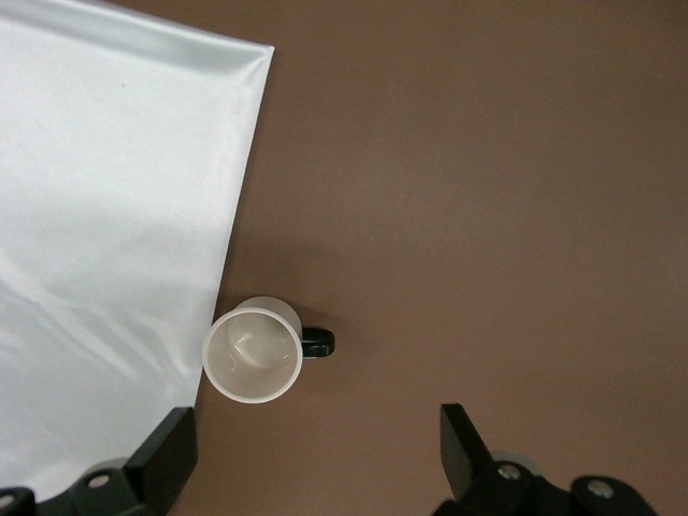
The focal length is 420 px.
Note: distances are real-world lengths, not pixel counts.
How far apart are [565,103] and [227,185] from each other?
39.4 cm

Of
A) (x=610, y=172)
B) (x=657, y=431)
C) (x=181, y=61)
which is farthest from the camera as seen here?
(x=657, y=431)

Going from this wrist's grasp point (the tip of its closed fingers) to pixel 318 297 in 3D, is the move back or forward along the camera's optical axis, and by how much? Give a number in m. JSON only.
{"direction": "forward", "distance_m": 0.316}

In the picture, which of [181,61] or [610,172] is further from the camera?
[610,172]

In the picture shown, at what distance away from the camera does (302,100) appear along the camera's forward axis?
0.46 m

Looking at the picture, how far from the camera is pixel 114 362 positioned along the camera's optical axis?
18.63 inches

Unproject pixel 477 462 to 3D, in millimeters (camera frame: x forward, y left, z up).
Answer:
(113, -36, -56)

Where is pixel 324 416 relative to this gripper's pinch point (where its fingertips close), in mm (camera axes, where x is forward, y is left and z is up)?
(328, 16, -126)

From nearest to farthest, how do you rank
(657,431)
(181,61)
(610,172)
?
1. (181,61)
2. (610,172)
3. (657,431)

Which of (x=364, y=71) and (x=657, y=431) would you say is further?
(x=657, y=431)

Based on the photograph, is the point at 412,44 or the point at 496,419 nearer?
the point at 412,44

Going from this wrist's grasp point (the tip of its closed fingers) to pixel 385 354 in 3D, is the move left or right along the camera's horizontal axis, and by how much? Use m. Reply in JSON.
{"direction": "right", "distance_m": 0.056}

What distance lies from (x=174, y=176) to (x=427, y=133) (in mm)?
286

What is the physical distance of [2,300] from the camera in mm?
462

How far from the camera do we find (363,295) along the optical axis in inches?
18.93

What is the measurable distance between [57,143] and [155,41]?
0.507 ft

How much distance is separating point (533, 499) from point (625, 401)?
517 millimetres

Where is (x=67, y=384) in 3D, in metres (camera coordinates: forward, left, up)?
(0.473, 0.321, -0.143)

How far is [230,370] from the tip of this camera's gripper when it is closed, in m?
0.30

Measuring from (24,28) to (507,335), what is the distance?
2.070ft

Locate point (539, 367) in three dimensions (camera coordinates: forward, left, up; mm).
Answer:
(496, -231, -129)

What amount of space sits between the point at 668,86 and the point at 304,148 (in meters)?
0.42

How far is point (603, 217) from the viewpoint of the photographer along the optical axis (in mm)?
483

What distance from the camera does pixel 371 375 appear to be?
490 millimetres

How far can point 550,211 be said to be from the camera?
1.573ft

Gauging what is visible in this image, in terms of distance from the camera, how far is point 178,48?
1.463 feet

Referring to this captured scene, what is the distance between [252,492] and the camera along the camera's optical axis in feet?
1.63
